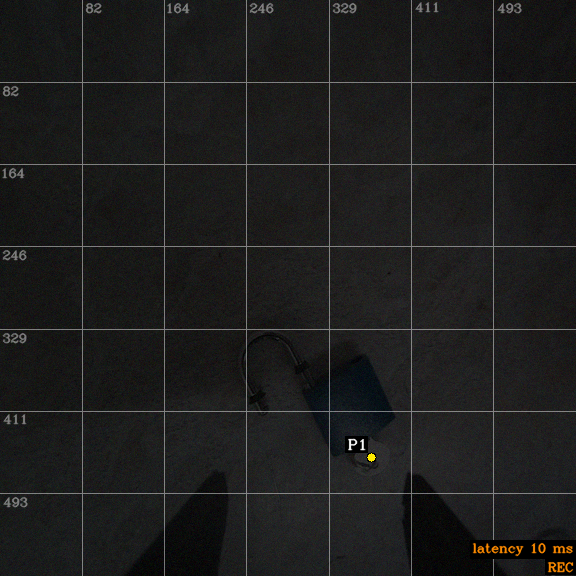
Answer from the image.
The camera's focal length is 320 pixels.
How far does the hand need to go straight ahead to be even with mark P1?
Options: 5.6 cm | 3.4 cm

5.6 cm

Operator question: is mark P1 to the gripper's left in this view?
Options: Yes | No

No

